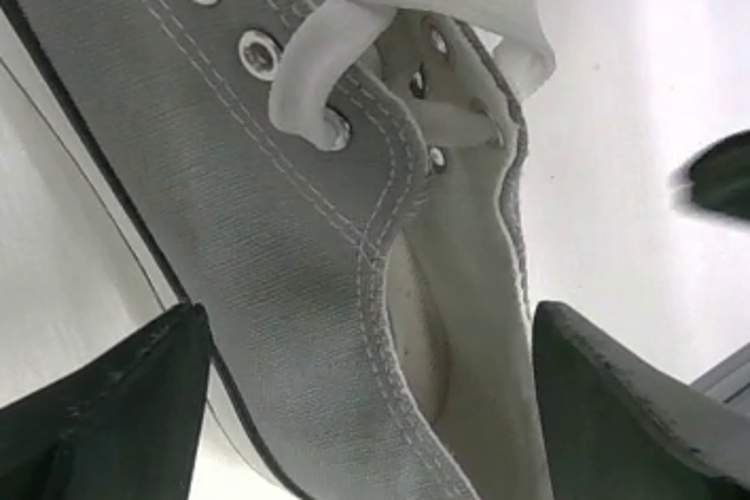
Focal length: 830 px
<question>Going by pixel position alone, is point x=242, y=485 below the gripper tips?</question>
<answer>yes</answer>
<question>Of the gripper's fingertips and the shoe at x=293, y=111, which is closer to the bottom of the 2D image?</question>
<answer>the gripper's fingertips</answer>
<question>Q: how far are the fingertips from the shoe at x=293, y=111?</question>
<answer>~4.2 centimetres</answer>
